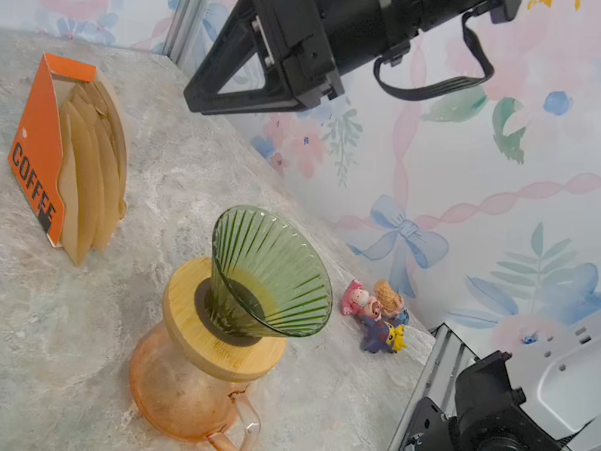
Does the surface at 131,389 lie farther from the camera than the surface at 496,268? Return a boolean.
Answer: false
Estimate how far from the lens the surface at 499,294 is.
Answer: about 66.6 centimetres
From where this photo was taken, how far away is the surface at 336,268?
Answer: about 63.5 centimetres
